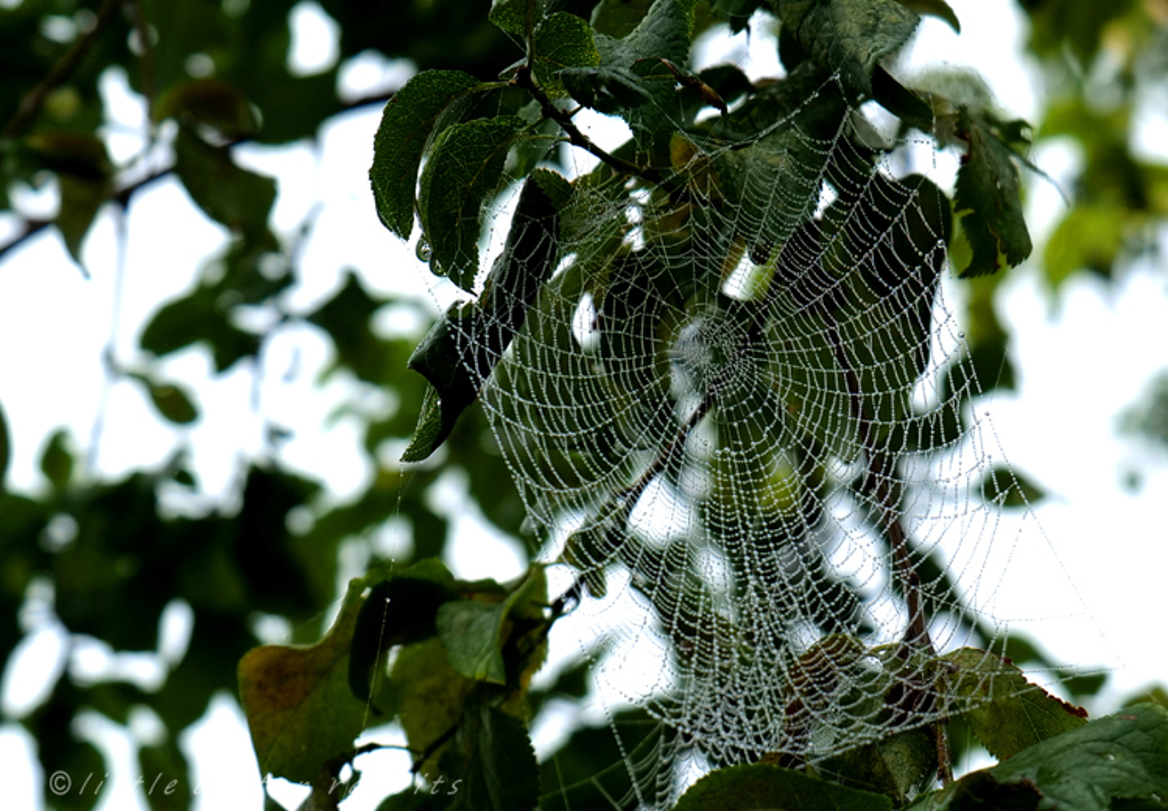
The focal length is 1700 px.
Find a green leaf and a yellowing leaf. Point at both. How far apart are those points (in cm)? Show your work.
Green leaf: pixel (489, 316), depth ≈ 43.3 cm
Yellowing leaf: pixel (302, 699), depth ≈ 48.1 cm
Gap in the image plane ≈ 11.9 cm
Depth gap = 48.1 - 43.3 = 4.8 cm
Straight-line distance = √(gap in the image plane² + depth gap²) = √(11.9² + 4.8²) = 12.8 cm
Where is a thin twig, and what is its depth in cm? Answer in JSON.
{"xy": [583, 139], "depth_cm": 41.2}
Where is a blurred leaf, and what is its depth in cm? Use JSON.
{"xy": [774, 793], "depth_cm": 39.0}
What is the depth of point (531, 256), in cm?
43.6
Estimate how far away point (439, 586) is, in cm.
47.5
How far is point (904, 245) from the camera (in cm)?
48.1
